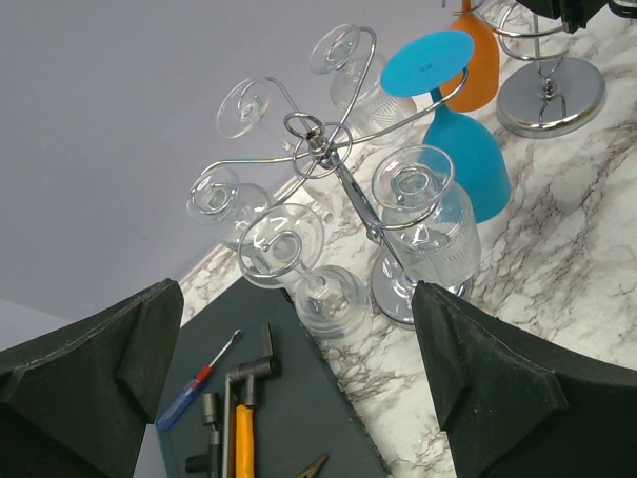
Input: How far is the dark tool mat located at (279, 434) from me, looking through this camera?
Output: 55.4 cm
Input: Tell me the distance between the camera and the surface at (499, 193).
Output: 39.7 cm
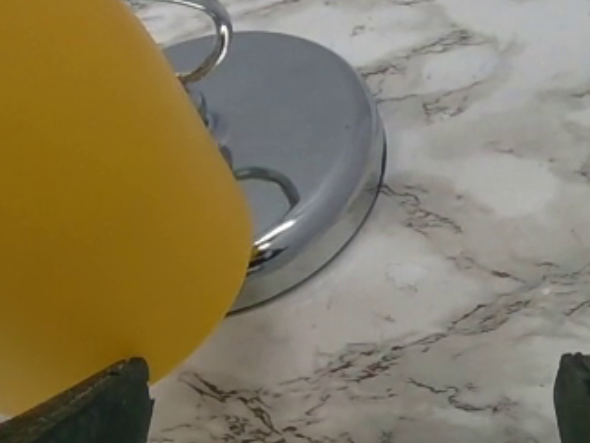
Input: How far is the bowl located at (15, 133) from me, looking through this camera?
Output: 12.3 cm
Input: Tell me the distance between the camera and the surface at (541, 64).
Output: 30.3 cm
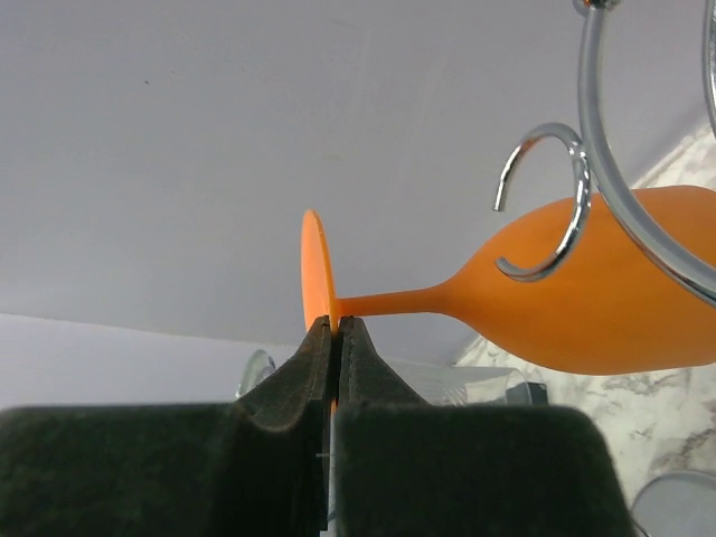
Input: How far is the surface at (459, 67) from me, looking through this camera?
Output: 37.0 cm
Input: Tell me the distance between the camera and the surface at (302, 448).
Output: 5.3 cm
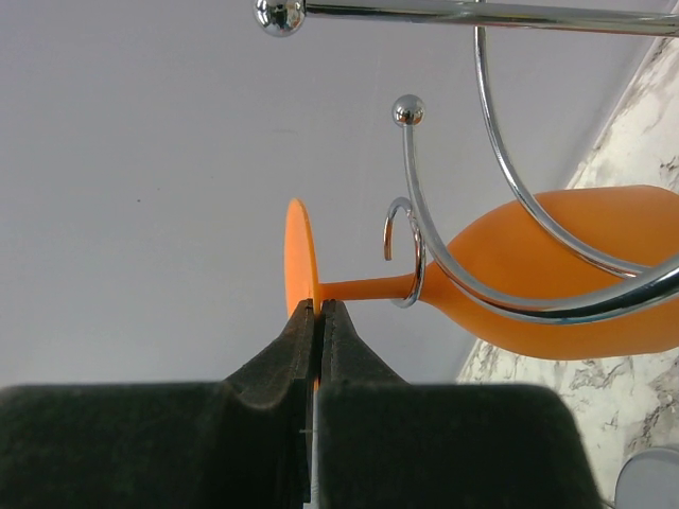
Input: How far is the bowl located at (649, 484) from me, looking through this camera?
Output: 34.4 cm
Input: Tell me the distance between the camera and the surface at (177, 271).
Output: 56.8 cm
